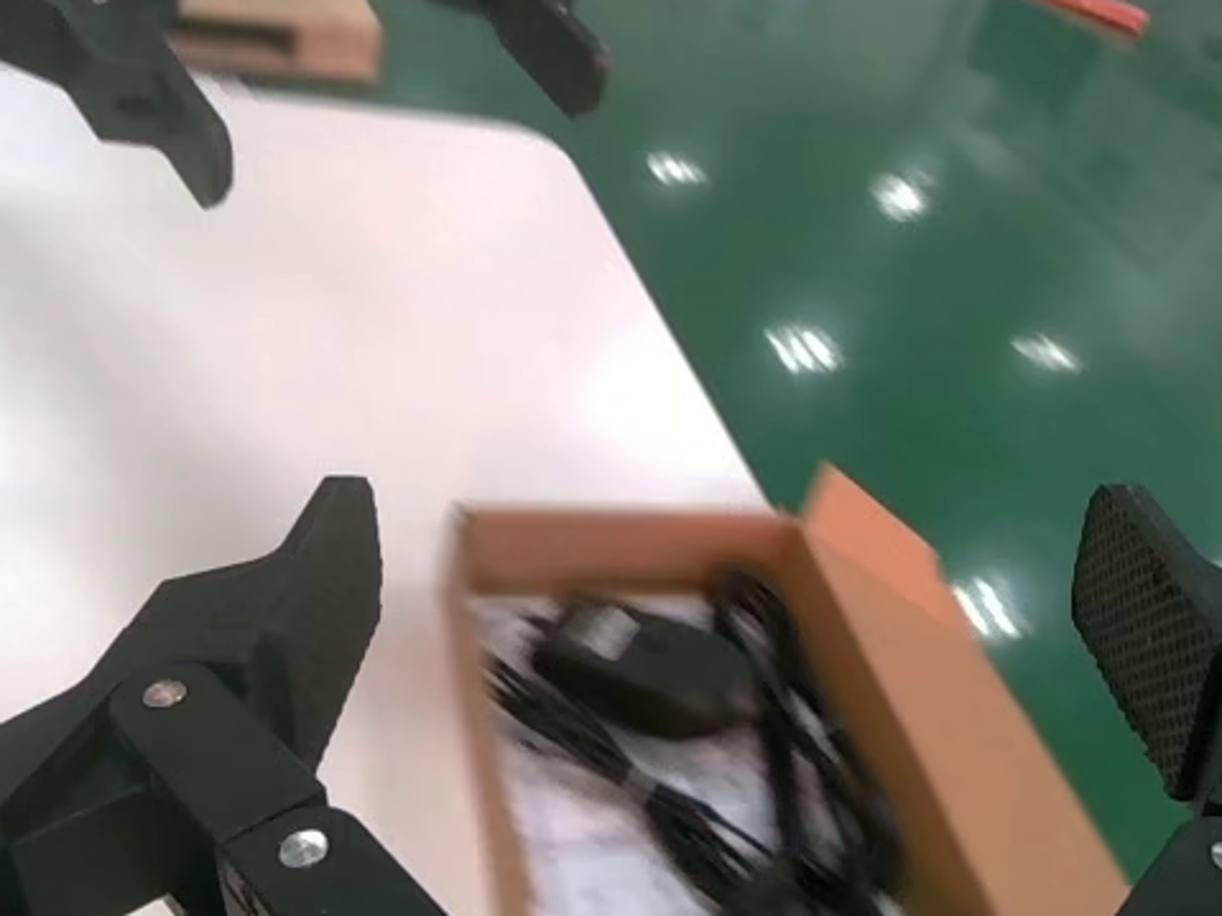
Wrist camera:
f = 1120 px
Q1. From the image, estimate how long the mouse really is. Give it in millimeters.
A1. It comes to about 103 millimeters.

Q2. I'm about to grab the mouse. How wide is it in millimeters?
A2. The mouse: about 53 millimeters.

